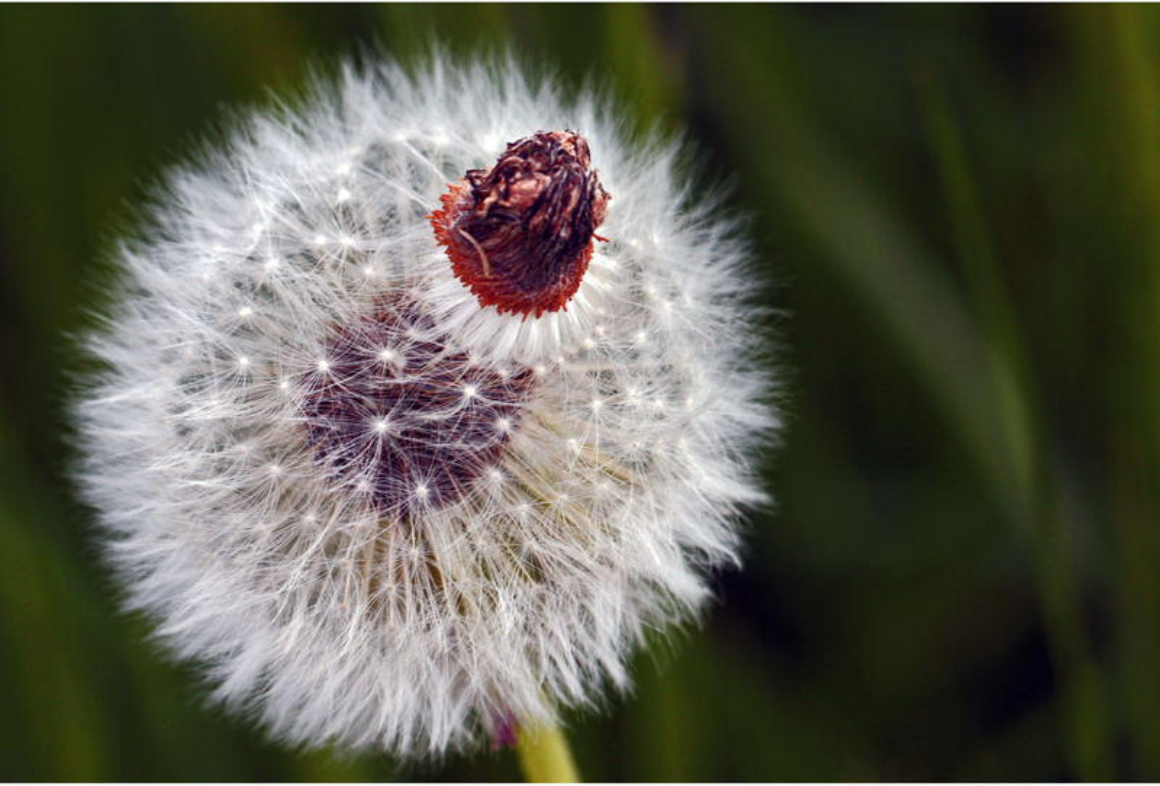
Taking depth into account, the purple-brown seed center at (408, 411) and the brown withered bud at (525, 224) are 15 mm apart.
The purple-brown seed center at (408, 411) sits 76 mm from the camera.
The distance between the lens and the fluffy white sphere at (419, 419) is 76 mm.
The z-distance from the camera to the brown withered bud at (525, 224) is 68 mm.
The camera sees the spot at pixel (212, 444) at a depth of 80 mm.
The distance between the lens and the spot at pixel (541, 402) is 77 mm.
